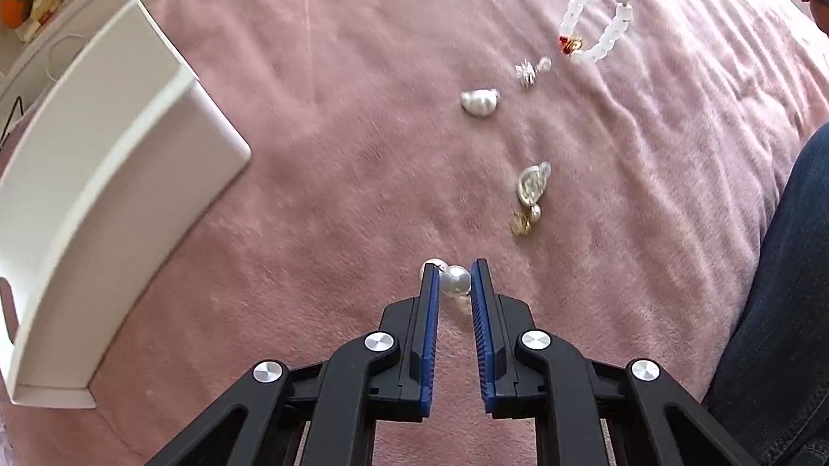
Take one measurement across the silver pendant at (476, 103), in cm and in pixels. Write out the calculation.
True size: about 2.7 cm
Edges: (460, 103), (498, 103)
Apparent size = 498 - 460 = 38 px
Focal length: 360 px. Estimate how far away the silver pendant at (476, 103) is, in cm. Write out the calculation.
Depth = focal length * true size / apparent size = 360 * 2.7 / 38 = 25.6 cm
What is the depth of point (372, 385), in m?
0.069
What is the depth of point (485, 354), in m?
0.077
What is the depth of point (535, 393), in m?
0.066
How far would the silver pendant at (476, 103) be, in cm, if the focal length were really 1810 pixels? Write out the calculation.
Depth = focal length * true size / apparent size = 1810 * 2.7 / 38 = 128.6 cm
